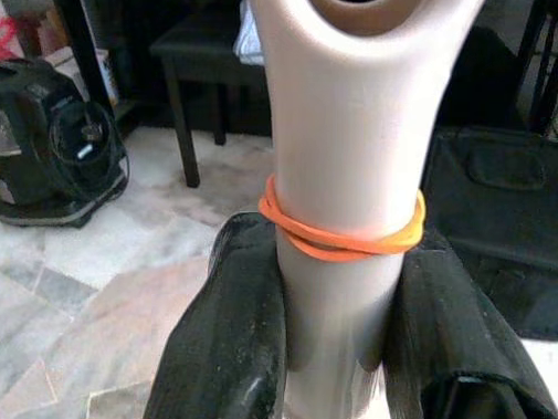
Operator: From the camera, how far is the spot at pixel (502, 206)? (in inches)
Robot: 36 inches
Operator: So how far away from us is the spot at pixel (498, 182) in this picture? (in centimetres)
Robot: 97 centimetres
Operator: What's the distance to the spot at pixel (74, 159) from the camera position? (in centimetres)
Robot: 117 centimetres
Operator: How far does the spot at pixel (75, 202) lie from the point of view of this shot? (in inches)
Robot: 48 inches
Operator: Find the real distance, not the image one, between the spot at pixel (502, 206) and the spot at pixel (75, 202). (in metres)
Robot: 1.04 metres
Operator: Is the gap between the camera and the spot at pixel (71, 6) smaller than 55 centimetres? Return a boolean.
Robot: False
